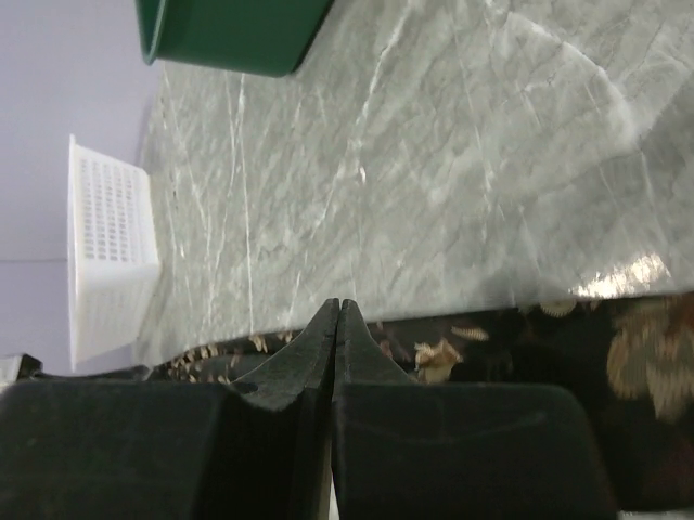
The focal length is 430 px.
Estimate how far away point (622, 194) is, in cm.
11.5
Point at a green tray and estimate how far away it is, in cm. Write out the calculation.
Location: (256, 37)
Edges: (140, 38), (312, 38)
Apparent size = 312 − 140 = 172 px
True size ≈ 9.9 cm
Depth = focal length × true size ÷ apparent size = 430 × 9.9 ÷ 172 = 24.8 cm
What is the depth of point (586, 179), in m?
0.123
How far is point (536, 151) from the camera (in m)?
0.136
